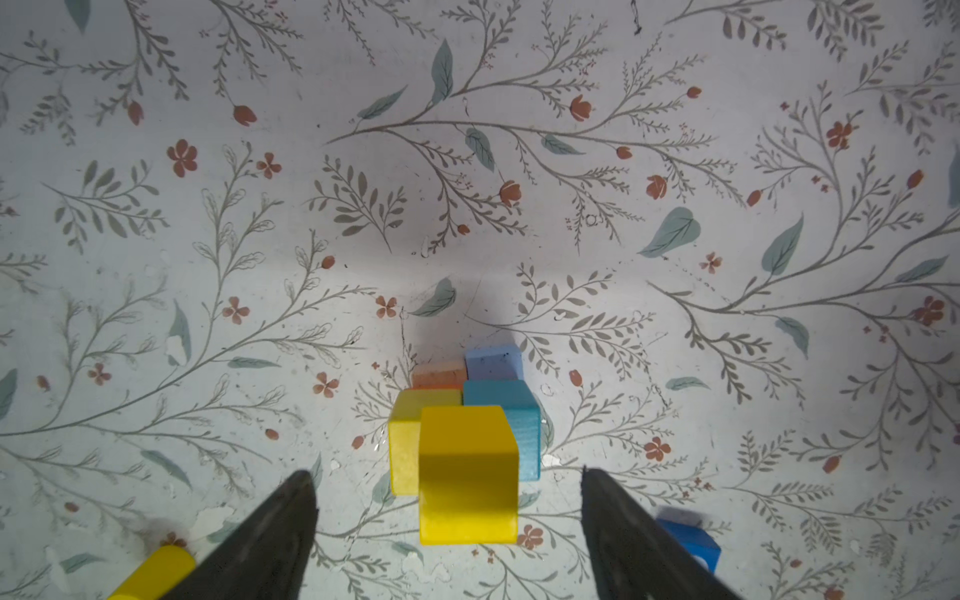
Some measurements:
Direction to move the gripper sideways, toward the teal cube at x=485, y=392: right.
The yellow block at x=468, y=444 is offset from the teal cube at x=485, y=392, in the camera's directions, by 0.009 m to the left, 0.003 m down and 0.043 m back.
